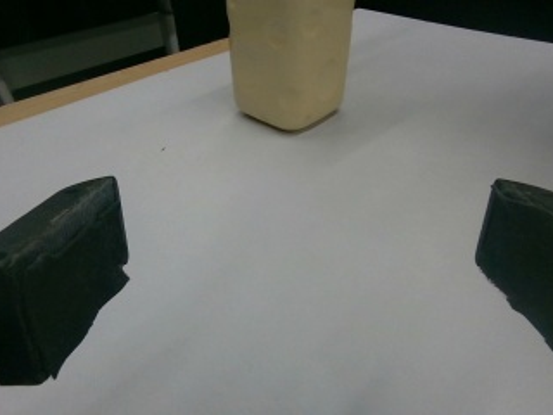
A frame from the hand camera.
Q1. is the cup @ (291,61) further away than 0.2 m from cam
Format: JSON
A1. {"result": true}

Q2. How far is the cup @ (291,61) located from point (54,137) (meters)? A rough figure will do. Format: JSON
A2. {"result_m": 0.22}

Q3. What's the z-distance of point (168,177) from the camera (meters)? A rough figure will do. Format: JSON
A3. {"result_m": 0.28}

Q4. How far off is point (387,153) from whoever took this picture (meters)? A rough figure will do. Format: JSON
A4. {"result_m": 0.30}

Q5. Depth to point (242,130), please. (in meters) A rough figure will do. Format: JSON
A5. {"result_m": 0.33}

